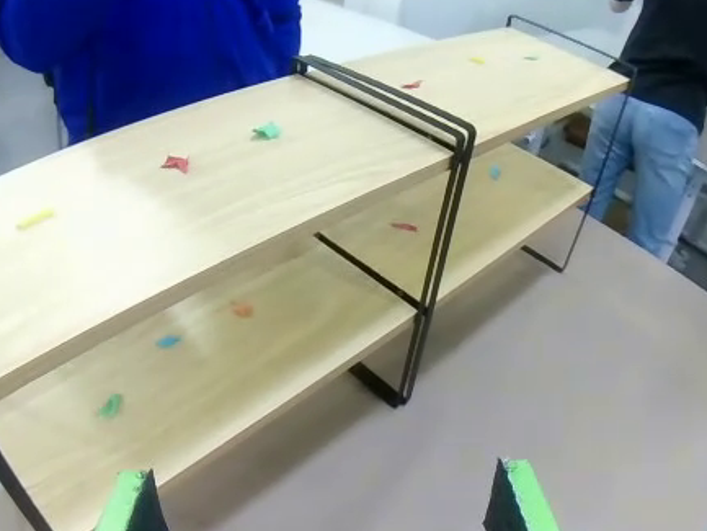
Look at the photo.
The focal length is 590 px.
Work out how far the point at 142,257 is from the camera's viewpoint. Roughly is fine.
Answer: 337 millimeters.
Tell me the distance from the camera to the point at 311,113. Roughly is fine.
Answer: 504 millimeters.
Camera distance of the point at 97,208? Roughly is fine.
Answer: 372 millimeters.
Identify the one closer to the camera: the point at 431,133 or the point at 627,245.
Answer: The point at 431,133.
